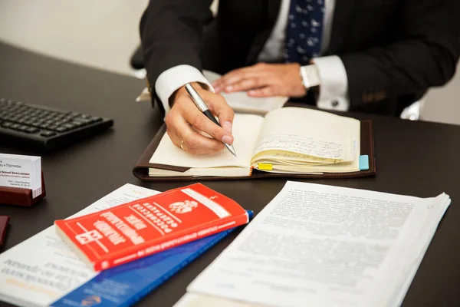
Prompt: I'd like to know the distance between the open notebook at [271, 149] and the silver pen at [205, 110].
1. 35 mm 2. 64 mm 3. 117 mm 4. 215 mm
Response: 3. 117 mm

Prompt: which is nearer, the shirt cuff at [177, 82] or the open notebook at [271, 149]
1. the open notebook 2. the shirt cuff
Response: 1. the open notebook

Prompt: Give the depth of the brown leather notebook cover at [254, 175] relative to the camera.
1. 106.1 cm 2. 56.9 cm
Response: 1. 106.1 cm

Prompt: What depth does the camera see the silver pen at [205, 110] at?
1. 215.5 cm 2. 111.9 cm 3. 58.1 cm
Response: 2. 111.9 cm

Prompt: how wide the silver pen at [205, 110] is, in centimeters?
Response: 0.9 cm

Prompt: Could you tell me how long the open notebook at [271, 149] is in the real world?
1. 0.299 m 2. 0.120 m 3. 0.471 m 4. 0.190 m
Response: 1. 0.299 m

